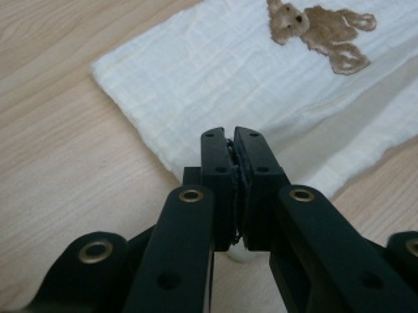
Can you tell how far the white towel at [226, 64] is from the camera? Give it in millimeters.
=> 177 millimeters.
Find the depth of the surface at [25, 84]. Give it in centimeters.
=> 16.4 centimeters, roughly.
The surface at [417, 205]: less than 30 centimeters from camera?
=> Yep.
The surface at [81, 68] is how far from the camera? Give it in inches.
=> 6.8 inches or so.
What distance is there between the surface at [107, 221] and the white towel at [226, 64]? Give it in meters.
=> I get 0.115 meters.
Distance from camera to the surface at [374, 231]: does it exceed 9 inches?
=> Nope.
